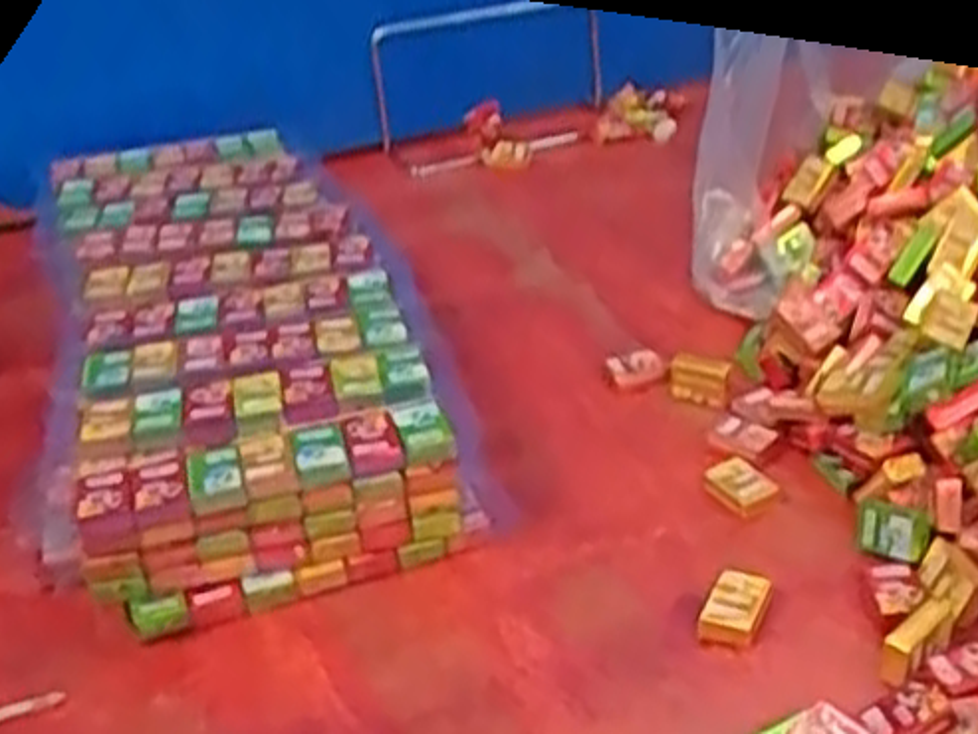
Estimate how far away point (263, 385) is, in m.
0.534
